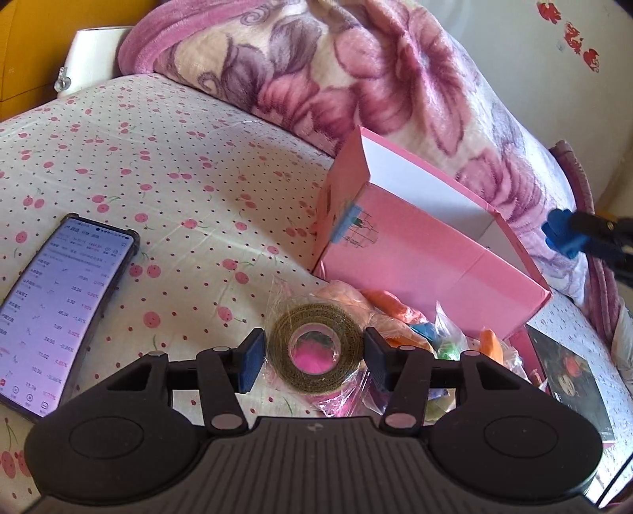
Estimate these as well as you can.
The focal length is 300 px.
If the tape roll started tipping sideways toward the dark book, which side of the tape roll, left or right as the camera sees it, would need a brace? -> right
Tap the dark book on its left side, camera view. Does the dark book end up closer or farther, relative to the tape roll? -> farther
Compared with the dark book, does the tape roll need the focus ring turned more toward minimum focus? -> yes
